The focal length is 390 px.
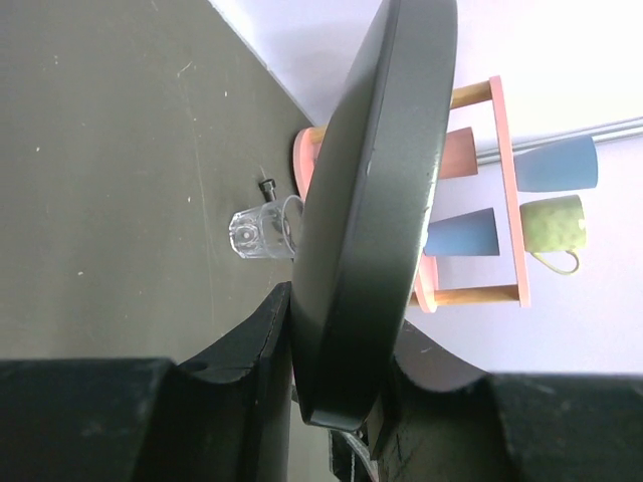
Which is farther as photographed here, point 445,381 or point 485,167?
point 485,167

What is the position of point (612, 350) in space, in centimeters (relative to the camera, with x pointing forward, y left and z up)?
(77.0, -56.7, -21.7)

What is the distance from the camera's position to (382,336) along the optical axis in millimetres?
77

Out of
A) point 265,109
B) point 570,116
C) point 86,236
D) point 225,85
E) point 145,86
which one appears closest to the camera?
point 86,236

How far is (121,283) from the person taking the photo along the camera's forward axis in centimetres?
37.0

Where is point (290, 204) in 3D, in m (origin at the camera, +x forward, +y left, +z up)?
(0.518, 0.047, 0.049)

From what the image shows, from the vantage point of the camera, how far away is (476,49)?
0.686 m

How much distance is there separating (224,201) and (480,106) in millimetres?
594

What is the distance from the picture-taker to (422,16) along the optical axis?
0.253 feet

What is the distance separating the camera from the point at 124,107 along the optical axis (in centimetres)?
39.7

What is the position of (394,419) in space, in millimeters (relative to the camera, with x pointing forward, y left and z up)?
(70, -12, -32)

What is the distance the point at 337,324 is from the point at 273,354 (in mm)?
18

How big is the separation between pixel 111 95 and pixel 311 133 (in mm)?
398

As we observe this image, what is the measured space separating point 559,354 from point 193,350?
0.738 m

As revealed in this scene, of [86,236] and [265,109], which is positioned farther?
[265,109]

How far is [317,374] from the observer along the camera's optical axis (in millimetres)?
80

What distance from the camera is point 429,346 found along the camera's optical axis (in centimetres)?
8.9

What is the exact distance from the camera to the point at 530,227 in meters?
0.621

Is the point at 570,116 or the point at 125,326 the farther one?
the point at 570,116

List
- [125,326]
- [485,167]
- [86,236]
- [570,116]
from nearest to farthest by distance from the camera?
[86,236], [125,326], [570,116], [485,167]

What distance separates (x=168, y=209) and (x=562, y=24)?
2.215 ft

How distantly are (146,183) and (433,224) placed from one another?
1.677 ft

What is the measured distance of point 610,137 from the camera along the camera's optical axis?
87.0 cm
